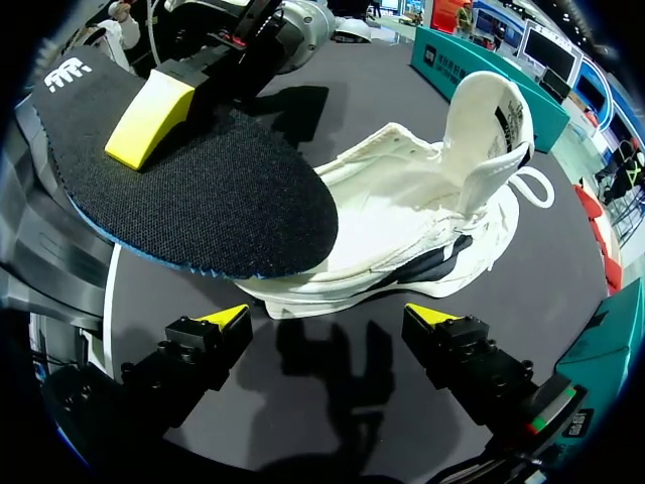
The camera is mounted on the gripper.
is the spot at <369, 129> closer than 10 cm to the camera -> No
is the spot at <396, 104> closer than 80 cm to the camera -> Yes
is the spot at <263, 330> closer than 10 cm to the camera -> No
is the spot at <319, 275> closer than 6 cm to the camera -> No
is the spot at <472, 305> closer than 7 cm to the camera -> No
is the spot at <395, 248> closer than 20 cm to the camera -> Yes
